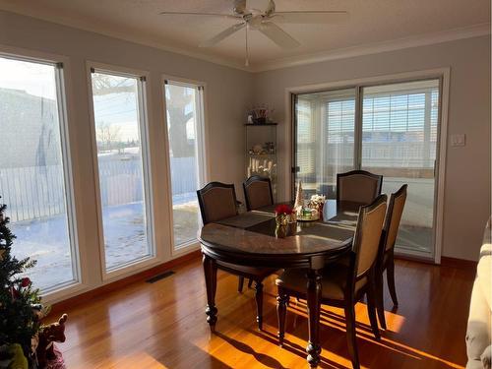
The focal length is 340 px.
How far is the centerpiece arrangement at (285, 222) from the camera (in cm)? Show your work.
Opposite edges: (283, 203), (283, 238)
True span: about 23.7 cm
Span in the image = 238 - 203 = 35 px
Distance = focal length * true span / span in the image = 340 * 23.7 / 35 = 230.2 cm
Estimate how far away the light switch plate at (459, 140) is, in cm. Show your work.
Opposite edges: (450, 140), (465, 140)
True span: about 15.6 cm
Span in the image = 465 - 450 = 15 px
Distance = focal length * true span / span in the image = 340 * 15.6 / 15 = 353.6 cm
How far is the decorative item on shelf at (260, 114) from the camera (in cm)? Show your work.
Opposite edges: (246, 114), (271, 114)
True span: about 32.7 cm
Span in the image = 271 - 246 = 25 px
Distance = focal length * true span / span in the image = 340 * 32.7 / 25 = 444.7 cm
